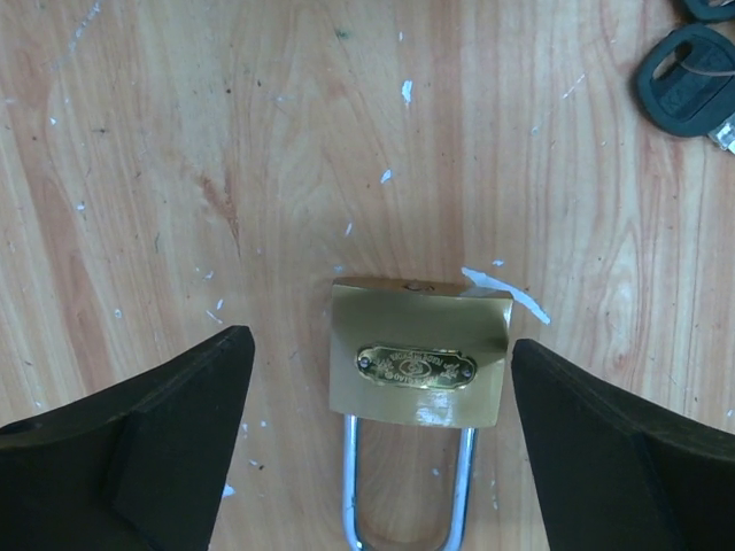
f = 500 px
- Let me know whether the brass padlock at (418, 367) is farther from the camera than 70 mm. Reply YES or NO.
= YES
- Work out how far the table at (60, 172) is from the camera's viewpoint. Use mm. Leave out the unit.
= 174
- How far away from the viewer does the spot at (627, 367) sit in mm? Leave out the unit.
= 163
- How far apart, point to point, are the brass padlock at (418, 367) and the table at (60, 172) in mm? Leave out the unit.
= 140
